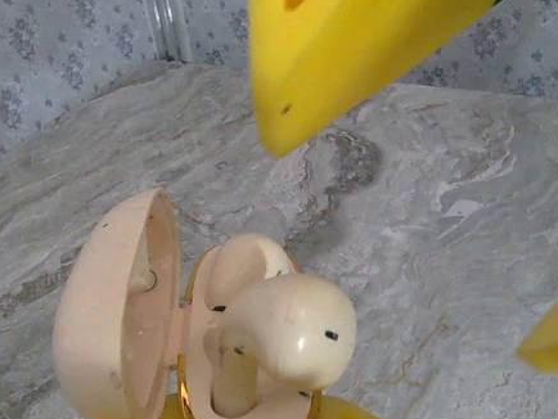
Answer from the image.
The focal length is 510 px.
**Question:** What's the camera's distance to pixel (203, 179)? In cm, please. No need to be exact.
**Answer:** 50

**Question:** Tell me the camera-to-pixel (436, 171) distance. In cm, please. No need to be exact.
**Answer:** 49

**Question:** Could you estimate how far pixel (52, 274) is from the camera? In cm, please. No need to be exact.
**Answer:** 40

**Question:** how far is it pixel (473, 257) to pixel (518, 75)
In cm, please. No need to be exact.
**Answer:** 33

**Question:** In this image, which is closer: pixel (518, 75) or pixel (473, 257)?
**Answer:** pixel (473, 257)

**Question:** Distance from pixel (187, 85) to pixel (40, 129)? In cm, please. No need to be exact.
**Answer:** 20

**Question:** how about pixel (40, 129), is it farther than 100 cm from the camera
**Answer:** No

